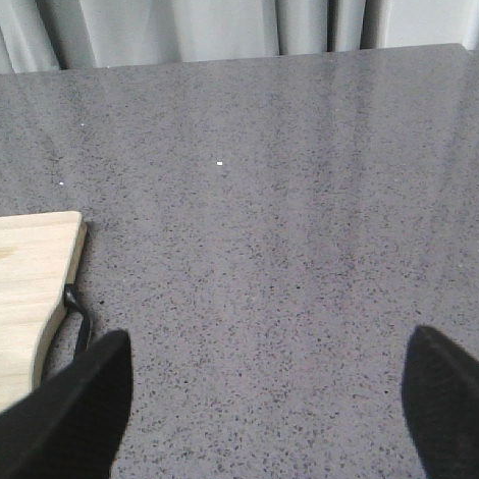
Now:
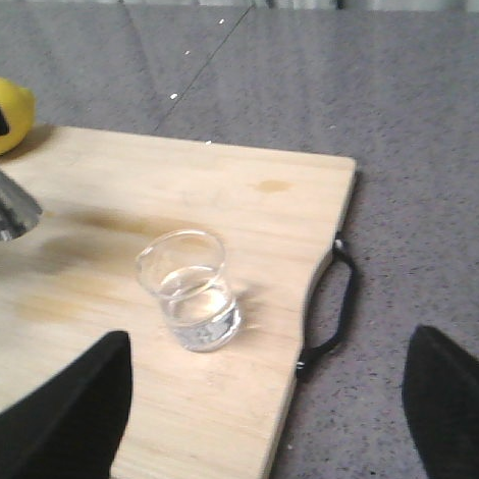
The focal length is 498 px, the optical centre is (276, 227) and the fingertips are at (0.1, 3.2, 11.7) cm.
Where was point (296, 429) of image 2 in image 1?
out of view
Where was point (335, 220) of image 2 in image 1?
[62, 274]
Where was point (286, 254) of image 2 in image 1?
[12, 319]
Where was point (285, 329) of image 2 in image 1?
[14, 395]
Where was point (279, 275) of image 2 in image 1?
[5, 343]
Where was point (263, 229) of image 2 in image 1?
out of view
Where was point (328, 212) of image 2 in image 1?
[55, 268]
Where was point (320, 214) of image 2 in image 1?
[46, 271]
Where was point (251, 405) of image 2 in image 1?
out of view
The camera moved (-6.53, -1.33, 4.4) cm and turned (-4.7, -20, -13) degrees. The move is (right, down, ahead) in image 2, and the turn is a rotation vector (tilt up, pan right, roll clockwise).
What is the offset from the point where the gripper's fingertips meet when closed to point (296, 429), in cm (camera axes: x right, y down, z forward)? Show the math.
In image 1: out of view, so can't triangulate
Depth ~ 27.8 cm
Right of the camera = (x - centre x) * depth / focal length = (296 - 276) * 27.8 / 498 = 1.1 cm
Down from the camera = (y - centre y) * depth / focal length = (429 - 227) * 27.8 / 498 = 11.3 cm
From the fingertips = (right, down, depth) - fingertips = (1.1, 11.3, 27.8) - (0.1, 3.2, 11.7) = (1.0, 8.1, 16.1) cm
Between the fingers? no
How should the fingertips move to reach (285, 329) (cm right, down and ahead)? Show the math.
In image 1: (14, 395)
Lens distortion: small
Without the rotation = (14, 395) rotated by (4.7, 20, 13) degrees = (188, 298)
Disparity in x = 188 - 285 = -97 px
Pixels from centre = 188 - 276 = -88 px
Depth = (focal length * move right - pixels from centre * move ahead) / disparity = (498 * (-6.53) - (-88) * 4.4) / (-97) = (-3251.94 - (-387.2)) / (-97) = -2864.74 / (-97) = 29.5 cm
Right of the camera = (x - centre x) * depth / focal length = (285 - 276) * 29.5 / 498 = 0.5 cm
Down from the camera = (y - centre y) * depth / focal length = (329 - 227) * 29.5 / 498 = 6.0 cm
From the fingertips = (right, down, depth) - fingertips = (0.5, 6.0, 29.5) - (0.1, 3.2, 11.7) = (0.4, 2.8, 17.8) cm
Between the fingers? no
